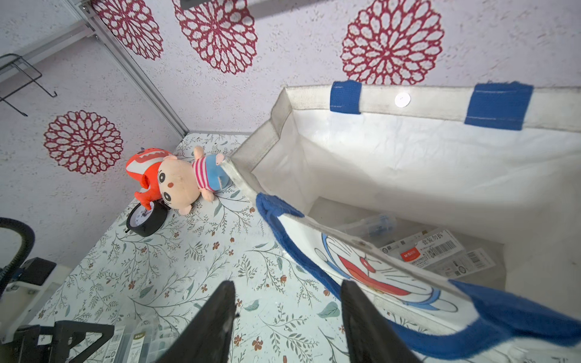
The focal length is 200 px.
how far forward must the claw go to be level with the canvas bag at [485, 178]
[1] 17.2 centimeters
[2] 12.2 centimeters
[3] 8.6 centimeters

2

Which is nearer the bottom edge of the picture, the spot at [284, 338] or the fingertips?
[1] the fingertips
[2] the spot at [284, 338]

2

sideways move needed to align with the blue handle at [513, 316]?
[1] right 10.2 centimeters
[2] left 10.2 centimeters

1

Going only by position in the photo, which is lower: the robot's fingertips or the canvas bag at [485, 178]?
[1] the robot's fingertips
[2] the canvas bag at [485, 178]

1

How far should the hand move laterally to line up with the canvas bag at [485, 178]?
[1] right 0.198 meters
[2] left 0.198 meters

1

